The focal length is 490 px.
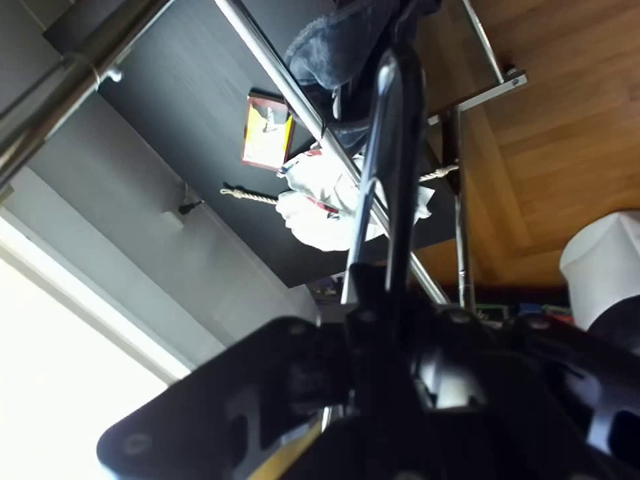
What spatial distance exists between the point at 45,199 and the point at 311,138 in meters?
0.584

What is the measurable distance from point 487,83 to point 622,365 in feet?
4.644

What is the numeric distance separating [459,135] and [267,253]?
0.585 m

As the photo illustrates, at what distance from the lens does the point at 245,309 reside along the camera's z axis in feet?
5.293

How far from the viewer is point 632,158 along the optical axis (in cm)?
152.0

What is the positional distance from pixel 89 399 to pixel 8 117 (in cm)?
93.8

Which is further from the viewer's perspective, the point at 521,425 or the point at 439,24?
the point at 439,24

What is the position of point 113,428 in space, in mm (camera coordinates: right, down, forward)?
(-37, 34, 85)

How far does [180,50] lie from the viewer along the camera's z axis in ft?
3.091

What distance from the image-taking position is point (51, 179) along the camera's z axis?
43.39 inches

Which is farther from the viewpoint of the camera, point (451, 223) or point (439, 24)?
point (439, 24)

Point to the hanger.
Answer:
[404,147]

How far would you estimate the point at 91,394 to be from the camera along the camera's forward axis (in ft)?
3.347

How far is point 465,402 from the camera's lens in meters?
0.102

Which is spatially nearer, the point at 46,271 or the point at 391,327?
the point at 391,327

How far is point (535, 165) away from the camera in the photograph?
5.169 feet

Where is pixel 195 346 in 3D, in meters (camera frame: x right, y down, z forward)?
(-0.338, 0.287, 1.297)

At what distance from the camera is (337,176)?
1072mm
